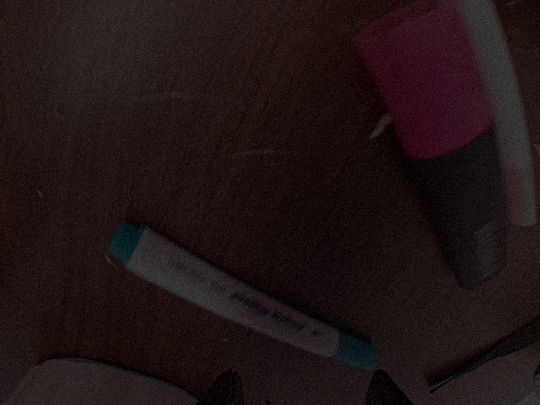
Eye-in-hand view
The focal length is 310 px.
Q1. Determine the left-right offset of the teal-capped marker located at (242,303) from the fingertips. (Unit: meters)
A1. left by 0.020

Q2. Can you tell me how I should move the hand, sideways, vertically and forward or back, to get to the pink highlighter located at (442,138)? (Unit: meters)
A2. right by 0.031; up by 0.078; forward by 0.005

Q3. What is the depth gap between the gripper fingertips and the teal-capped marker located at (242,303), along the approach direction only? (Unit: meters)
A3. 0.016

